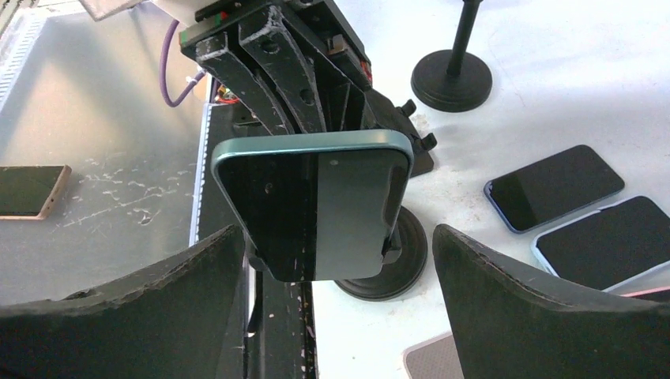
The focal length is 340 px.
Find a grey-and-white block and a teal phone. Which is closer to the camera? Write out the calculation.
Grey-and-white block: at (430, 359), depth ≈ 23.0 cm
Teal phone: at (316, 205), depth ≈ 14.1 cm
Depths: 14.1 < 23.0
Answer: teal phone
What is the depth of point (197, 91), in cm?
52.6
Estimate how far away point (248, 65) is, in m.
0.166
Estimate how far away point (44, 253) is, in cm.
41.0
